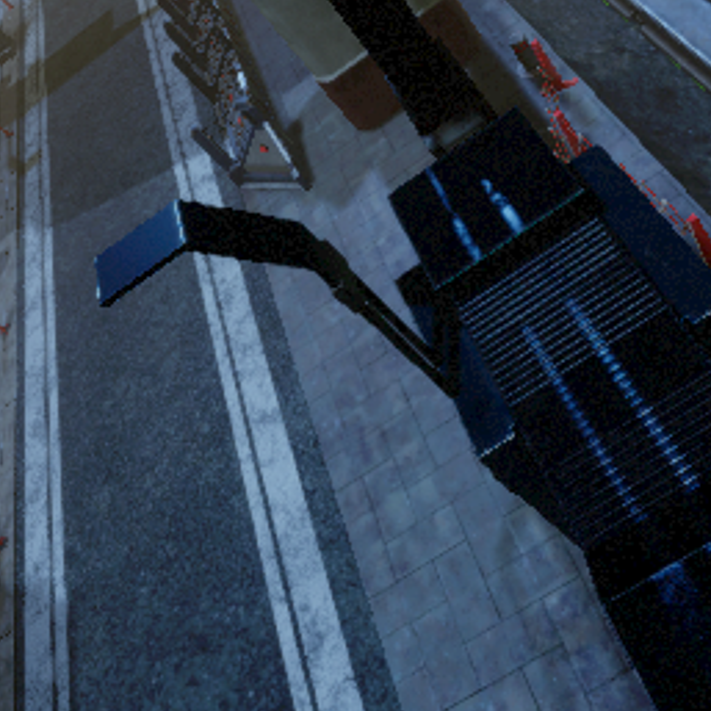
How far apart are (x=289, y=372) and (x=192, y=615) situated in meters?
2.96

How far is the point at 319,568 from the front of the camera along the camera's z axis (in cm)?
991

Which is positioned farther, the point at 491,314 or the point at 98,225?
the point at 98,225

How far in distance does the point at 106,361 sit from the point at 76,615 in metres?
3.67

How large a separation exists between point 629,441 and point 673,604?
95 cm

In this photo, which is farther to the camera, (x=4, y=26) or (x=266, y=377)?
(x=4, y=26)

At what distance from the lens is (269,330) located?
39.2 feet

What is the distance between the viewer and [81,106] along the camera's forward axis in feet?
59.2

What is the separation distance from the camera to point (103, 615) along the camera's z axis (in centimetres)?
1124

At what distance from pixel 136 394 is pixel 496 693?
21.6 ft

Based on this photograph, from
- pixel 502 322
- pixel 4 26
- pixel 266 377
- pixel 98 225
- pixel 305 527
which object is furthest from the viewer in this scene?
pixel 4 26

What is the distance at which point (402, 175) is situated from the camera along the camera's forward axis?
1193 centimetres

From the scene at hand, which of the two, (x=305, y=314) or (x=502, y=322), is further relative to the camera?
(x=305, y=314)

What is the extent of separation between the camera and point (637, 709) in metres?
7.75

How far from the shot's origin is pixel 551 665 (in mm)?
8244

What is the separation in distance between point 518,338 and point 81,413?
363 inches

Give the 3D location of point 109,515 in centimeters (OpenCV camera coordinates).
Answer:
(-319, 195, 1196)

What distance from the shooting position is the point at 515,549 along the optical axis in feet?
29.0

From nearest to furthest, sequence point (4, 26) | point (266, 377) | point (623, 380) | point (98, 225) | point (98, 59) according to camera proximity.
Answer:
point (623, 380) < point (266, 377) < point (98, 225) < point (98, 59) < point (4, 26)

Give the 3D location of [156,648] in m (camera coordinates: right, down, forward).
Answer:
(-2.23, 3.14, 10.61)

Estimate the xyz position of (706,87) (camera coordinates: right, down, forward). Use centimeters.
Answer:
(453, -349, 1103)

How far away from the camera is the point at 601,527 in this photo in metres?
4.80

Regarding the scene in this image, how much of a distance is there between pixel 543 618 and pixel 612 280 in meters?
4.11
